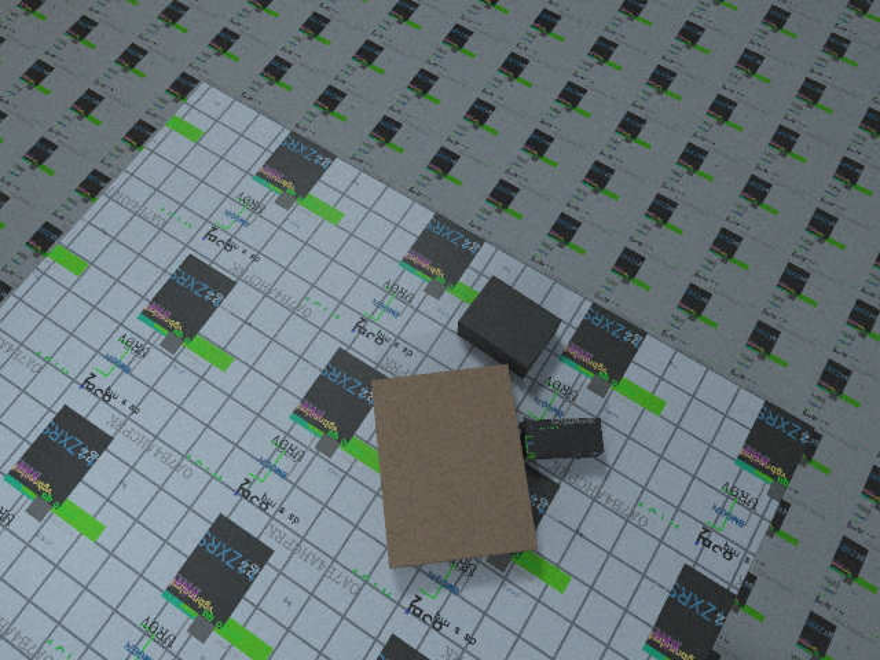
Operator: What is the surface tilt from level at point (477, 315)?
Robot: 0°.
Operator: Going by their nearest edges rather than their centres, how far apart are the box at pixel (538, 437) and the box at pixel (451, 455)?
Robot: 0.6 cm.
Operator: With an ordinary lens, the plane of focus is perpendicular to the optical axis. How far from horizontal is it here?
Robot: 19°.
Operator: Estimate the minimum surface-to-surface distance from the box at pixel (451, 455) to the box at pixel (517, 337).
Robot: 0.8 cm.
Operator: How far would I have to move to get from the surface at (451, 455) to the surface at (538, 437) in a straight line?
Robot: 10.9 cm.
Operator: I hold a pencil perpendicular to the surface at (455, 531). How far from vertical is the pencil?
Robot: 0°.
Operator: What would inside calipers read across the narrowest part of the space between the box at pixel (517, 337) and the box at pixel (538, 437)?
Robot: 6.3 cm.
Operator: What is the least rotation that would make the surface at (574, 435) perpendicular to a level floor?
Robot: 90°.
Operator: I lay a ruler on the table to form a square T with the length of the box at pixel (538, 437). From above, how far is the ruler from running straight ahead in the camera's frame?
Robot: 2°.
